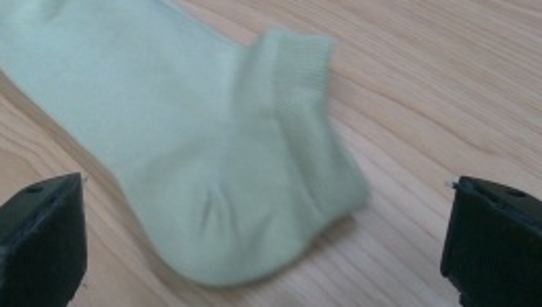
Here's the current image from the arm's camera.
Comparing the sock at (177, 129) with the spot at pixel (462, 274), the nearer to the camera is the spot at pixel (462, 274).
The spot at pixel (499, 81) lies at roughly 19.4 cm from the camera.
Looking at the spot at pixel (370, 69) and the spot at pixel (231, 148), what sits nearer the lens is the spot at pixel (231, 148).
The spot at pixel (254, 13) is farther from the camera than the spot at pixel (395, 123) by 3.0 cm.
